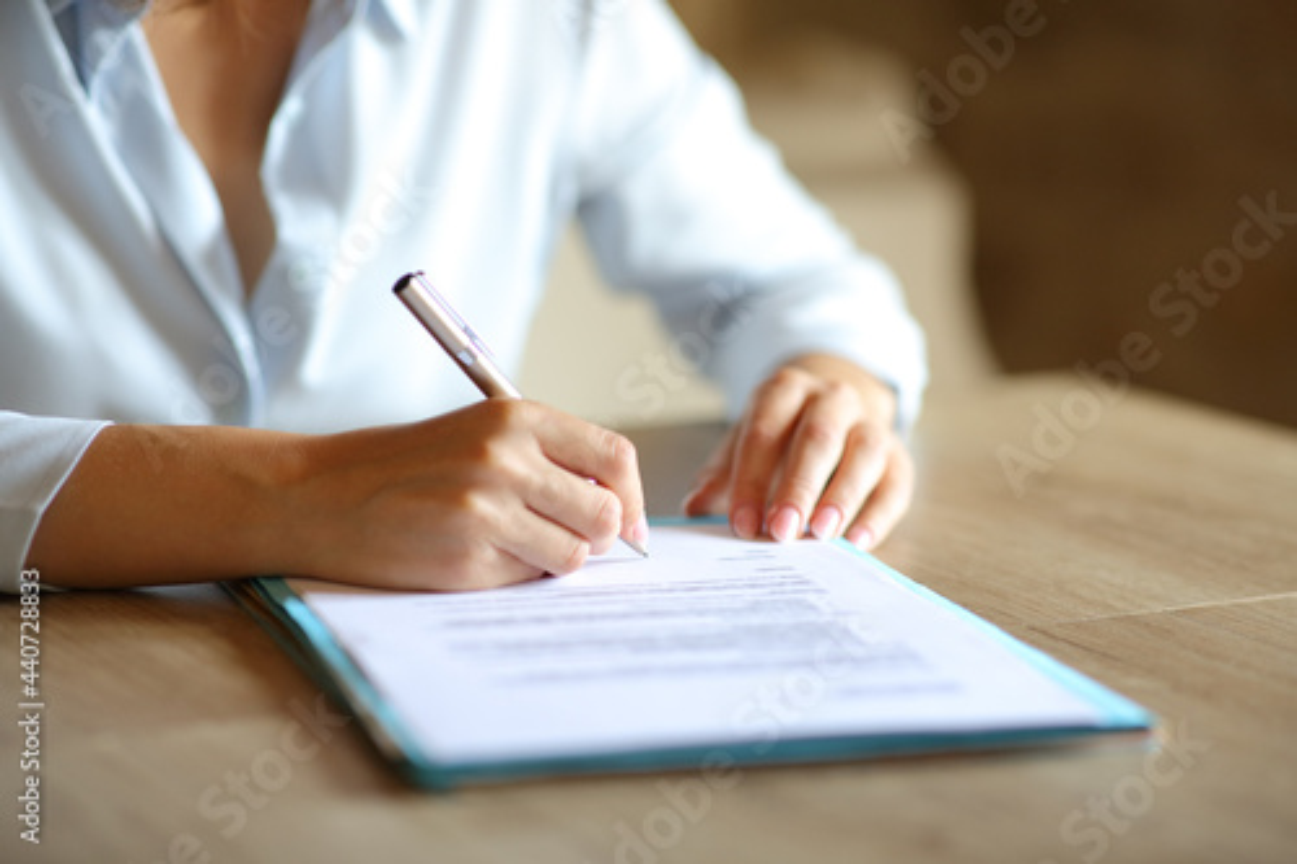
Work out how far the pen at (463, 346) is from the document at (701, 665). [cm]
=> 17.2 centimeters
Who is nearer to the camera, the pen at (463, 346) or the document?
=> the document
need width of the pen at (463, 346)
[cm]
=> 1.1 centimeters
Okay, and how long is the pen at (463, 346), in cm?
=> 12.9 centimeters
